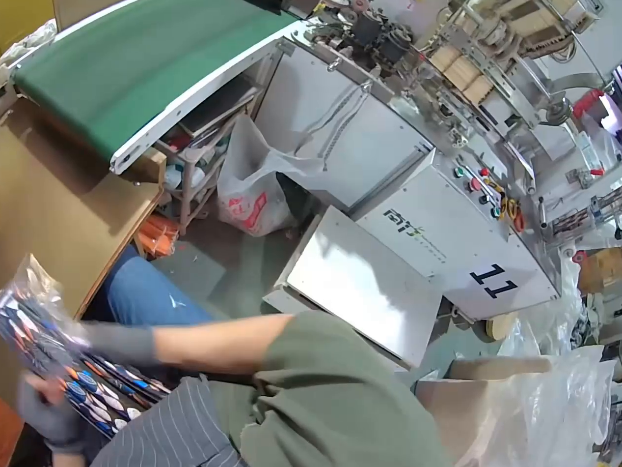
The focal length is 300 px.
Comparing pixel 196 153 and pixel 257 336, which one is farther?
pixel 196 153

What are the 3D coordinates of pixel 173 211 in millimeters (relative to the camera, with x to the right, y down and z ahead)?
(-468, -73, 952)

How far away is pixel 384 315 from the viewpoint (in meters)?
0.987

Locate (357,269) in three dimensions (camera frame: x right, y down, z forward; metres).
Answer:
(0.157, 0.120, 0.998)

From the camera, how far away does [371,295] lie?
0.994m

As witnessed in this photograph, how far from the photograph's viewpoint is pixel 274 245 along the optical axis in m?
1.224

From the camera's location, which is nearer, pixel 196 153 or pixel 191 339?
pixel 191 339

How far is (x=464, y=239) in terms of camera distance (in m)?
0.893

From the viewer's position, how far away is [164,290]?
48.1cm

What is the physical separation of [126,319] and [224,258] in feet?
2.080

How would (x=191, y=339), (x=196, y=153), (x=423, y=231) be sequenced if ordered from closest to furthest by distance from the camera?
(x=191, y=339) → (x=196, y=153) → (x=423, y=231)

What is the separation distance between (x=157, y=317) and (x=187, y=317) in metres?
0.057

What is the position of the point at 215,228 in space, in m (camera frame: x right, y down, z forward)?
(-0.365, -0.018, 1.110)

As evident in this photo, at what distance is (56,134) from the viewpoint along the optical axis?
0.417m

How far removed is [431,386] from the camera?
118.3 cm

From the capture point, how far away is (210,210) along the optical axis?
3.689ft

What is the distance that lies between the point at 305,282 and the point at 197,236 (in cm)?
46.2

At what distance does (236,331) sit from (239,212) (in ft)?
1.903

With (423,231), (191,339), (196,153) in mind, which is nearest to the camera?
(191,339)

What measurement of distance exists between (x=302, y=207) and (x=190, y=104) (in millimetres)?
821

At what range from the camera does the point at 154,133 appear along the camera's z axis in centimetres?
44.8

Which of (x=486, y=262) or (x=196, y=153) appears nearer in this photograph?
(x=196, y=153)

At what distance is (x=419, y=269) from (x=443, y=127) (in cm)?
53.1
